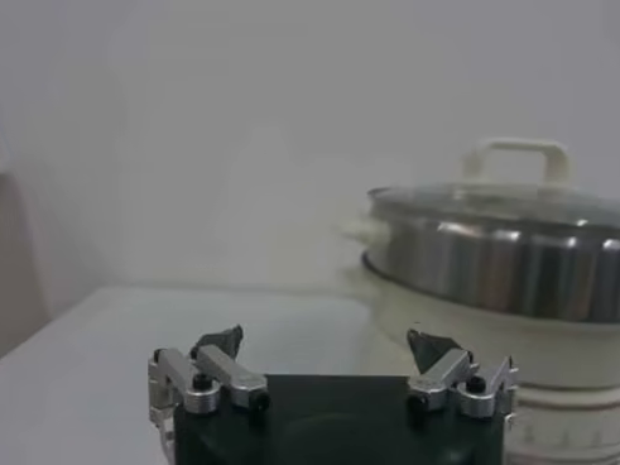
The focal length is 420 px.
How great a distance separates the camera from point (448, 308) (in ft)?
1.144

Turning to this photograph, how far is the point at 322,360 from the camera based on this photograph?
54.0cm

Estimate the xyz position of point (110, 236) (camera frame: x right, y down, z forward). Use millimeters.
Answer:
(-367, 8, 761)

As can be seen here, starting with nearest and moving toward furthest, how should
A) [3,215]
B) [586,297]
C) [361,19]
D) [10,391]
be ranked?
[586,297]
[10,391]
[361,19]
[3,215]

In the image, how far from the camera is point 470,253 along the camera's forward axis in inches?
13.16

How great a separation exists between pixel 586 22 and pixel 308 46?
1.501 ft

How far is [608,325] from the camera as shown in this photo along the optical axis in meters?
0.314

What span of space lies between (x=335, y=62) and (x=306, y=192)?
8.77 inches

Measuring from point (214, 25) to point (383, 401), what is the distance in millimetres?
678

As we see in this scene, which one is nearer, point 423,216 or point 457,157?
point 423,216

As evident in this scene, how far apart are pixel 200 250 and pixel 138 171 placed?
177 mm

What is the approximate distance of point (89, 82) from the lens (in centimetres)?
69.1

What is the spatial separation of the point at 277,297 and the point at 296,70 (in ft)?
1.294

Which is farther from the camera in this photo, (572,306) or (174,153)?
(174,153)

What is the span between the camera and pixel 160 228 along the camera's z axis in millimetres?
758

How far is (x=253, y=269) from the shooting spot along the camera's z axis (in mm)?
781

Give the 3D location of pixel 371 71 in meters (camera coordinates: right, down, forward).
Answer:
(0.103, -0.268, 0.691)

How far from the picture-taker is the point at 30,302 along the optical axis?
2.608 ft

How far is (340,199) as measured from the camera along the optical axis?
29.38 inches

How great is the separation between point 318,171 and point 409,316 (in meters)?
0.406

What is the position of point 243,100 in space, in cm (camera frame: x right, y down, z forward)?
(-11.3, -22.2, 70.2)

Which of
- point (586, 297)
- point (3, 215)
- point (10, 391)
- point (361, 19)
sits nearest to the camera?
point (586, 297)

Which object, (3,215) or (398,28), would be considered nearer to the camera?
(398,28)
